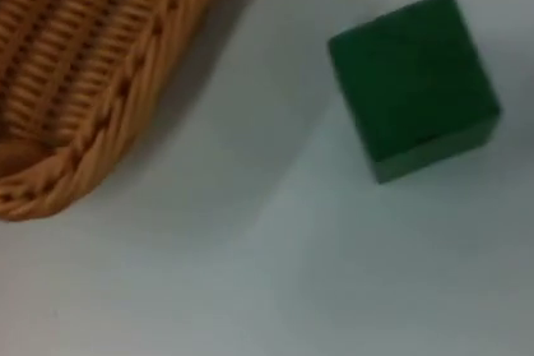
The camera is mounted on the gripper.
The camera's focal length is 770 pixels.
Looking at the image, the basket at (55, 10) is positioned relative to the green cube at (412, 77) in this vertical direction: up.
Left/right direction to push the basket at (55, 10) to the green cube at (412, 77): right.
